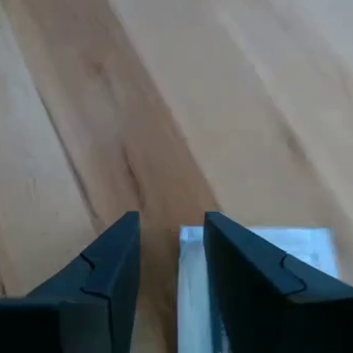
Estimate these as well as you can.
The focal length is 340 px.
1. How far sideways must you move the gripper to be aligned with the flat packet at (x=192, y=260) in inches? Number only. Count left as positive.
-0.2
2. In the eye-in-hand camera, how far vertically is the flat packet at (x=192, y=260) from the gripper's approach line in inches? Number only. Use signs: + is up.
-0.5
